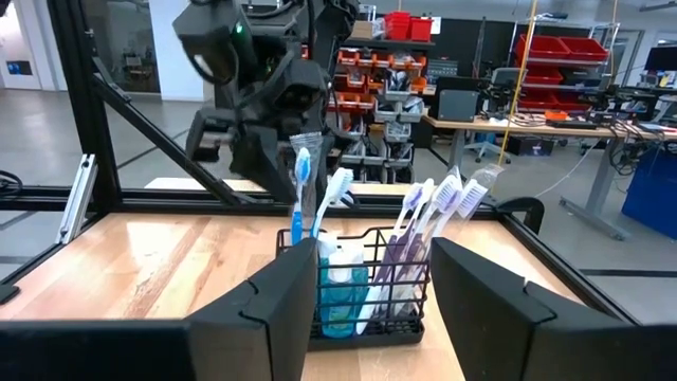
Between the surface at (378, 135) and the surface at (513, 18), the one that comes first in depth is the surface at (378, 135).
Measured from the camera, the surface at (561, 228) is 2.59 metres away.
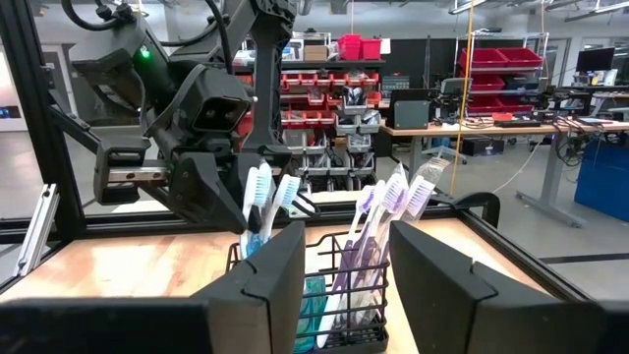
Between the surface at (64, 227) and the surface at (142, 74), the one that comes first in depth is the surface at (142, 74).
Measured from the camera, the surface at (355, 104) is 2.17 metres away.
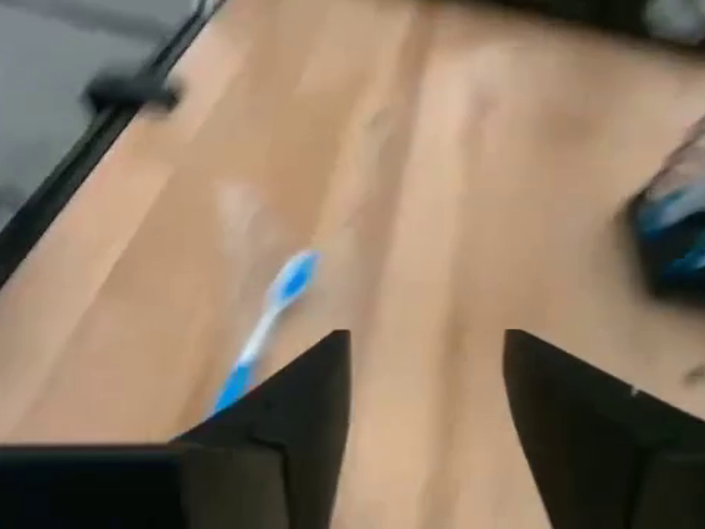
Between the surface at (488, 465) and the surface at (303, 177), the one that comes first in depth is the surface at (488, 465).
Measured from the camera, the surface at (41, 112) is 0.32 metres away.
